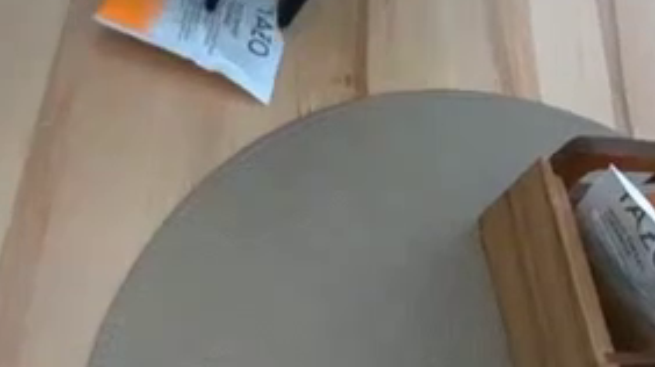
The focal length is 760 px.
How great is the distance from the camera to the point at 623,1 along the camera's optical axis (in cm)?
45.9

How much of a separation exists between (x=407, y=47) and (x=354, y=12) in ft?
0.102

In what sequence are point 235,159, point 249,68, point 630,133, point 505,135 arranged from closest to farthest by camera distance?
1. point 235,159
2. point 249,68
3. point 505,135
4. point 630,133

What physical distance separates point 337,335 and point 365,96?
0.120 meters

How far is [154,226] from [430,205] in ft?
0.397

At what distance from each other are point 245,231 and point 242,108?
0.201 feet

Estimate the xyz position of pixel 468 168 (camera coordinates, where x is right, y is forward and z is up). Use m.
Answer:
(0.063, 0.353, 0.006)

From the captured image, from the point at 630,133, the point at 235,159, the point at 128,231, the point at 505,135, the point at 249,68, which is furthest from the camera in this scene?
the point at 630,133

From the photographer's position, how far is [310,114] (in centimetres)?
33.9

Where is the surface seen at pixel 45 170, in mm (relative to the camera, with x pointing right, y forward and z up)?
(-109, 285, 5)

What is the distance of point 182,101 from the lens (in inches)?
12.69

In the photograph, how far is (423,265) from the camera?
1.040 feet

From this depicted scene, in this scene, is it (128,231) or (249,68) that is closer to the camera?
(128,231)

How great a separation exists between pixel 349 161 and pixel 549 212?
0.087 meters

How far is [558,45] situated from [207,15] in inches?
7.50

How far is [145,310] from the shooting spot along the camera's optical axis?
0.267 m

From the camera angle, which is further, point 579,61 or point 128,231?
point 579,61

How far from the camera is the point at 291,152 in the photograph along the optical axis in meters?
0.325

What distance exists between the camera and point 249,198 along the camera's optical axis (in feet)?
1.004

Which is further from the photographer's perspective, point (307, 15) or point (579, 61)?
point (579, 61)

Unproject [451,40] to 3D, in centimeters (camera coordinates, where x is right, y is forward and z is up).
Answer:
(6.1, 39.6, 7.0)

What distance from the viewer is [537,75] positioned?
40.3 centimetres

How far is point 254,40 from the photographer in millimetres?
351
